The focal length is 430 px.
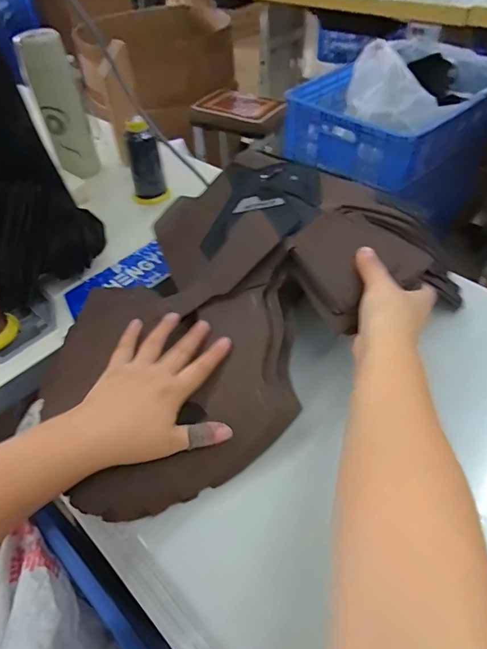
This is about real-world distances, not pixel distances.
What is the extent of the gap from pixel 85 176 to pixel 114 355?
471 millimetres

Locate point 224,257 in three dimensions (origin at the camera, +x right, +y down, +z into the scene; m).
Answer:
(-0.021, -0.071, 0.457)

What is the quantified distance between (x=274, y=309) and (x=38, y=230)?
0.958 feet

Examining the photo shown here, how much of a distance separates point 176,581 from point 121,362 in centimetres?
19.4

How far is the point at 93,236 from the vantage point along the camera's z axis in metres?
0.55

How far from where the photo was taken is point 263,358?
1.368 ft

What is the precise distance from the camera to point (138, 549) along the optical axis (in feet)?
1.21

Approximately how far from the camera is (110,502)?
0.36 metres

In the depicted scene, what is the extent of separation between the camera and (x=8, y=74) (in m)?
0.48

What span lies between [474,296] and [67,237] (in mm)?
500

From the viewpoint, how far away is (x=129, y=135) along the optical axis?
0.61 m

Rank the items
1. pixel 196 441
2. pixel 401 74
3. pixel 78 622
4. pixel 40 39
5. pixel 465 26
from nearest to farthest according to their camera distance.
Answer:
pixel 196 441
pixel 78 622
pixel 40 39
pixel 401 74
pixel 465 26

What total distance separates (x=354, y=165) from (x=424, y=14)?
0.70m

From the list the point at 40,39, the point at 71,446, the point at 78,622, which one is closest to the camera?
the point at 71,446

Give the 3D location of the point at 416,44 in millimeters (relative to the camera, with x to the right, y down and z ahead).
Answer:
(529, -855, 1345)

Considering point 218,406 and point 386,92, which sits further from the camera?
point 386,92

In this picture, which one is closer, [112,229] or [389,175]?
[112,229]

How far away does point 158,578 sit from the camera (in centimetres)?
35.5

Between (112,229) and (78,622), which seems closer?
(78,622)

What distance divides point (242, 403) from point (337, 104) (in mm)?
1222

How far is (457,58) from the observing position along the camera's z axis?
129.4cm

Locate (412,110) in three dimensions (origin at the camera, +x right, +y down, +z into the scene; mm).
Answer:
(413, -522, 1071)

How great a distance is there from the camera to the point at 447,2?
135.5cm
